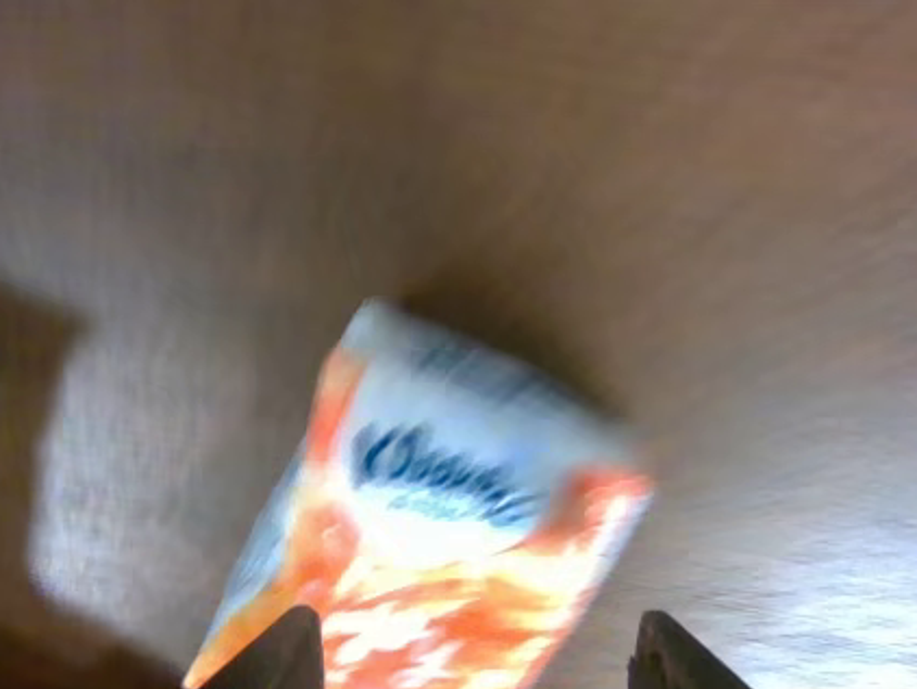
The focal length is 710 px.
> Can you tell me how I should move the hand, sideways, vertically and forward or back, to get to the snack bag near (448, 520) in cm?
0.4 cm left; 1.1 cm up; 1.4 cm forward
